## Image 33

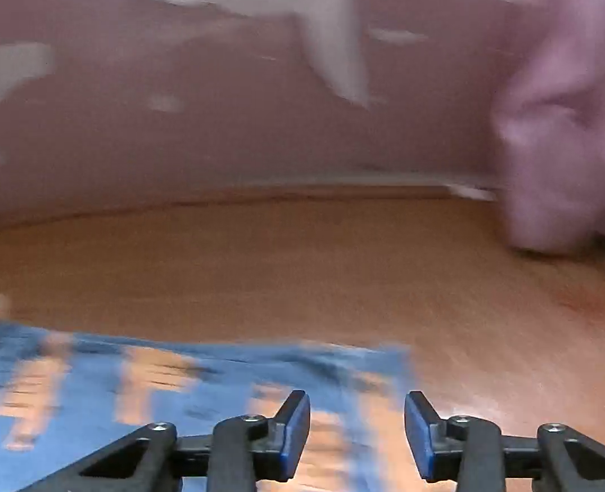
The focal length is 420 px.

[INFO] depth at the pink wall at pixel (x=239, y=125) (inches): 23.5
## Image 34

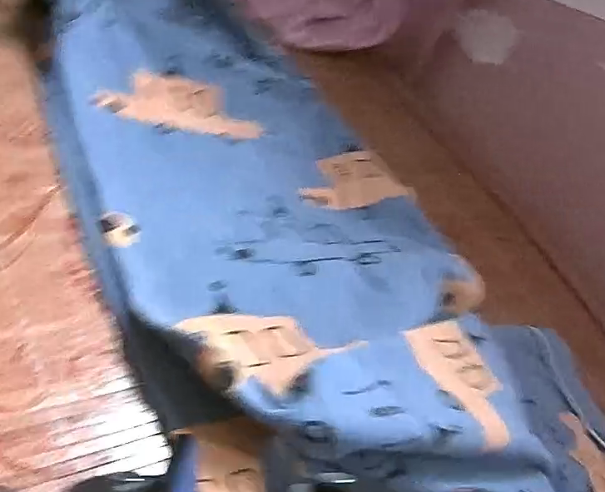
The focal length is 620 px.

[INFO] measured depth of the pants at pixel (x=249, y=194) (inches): 11.7
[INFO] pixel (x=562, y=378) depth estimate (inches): 15.0
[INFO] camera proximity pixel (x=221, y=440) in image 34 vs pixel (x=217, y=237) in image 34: pixel (x=221, y=440) in image 34
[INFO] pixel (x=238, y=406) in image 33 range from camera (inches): 9.5
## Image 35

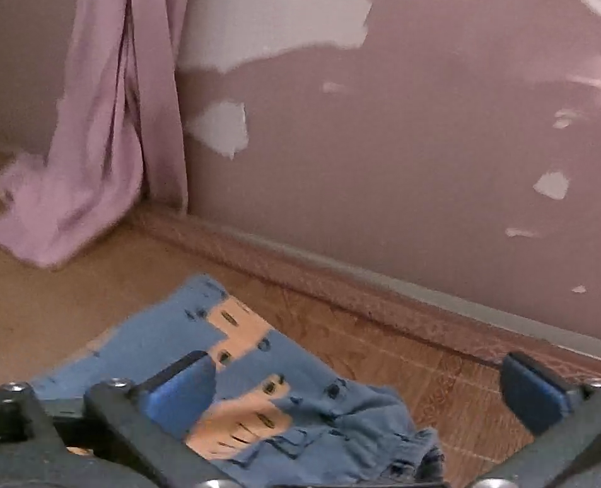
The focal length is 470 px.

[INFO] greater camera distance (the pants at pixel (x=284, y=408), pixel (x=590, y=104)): pixel (x=590, y=104)
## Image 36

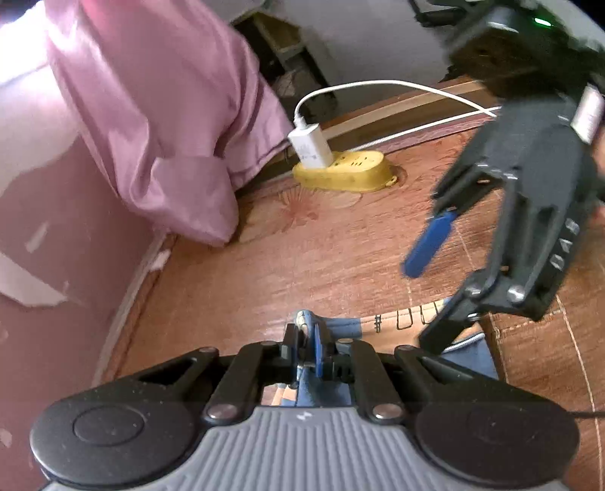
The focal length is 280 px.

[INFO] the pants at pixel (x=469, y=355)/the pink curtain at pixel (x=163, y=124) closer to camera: pants
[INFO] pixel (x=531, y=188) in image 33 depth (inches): 16.5
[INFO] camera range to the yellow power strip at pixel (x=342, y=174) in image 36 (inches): 14.4
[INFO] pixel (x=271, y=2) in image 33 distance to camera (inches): 20.8
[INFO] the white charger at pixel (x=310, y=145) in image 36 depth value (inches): 14.5
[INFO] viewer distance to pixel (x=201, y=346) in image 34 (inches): 7.9
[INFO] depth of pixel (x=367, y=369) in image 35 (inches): 12.8
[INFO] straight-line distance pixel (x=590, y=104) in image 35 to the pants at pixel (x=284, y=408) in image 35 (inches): 13.5
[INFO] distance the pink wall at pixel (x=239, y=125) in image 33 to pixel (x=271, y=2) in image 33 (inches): 7.5
